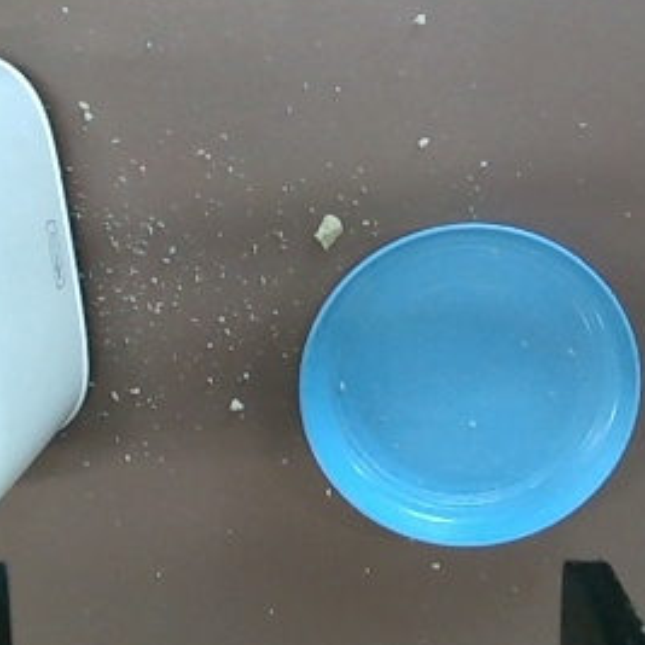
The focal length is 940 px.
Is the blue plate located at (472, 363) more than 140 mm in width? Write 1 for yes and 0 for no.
1

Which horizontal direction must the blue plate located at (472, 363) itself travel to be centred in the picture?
Left.

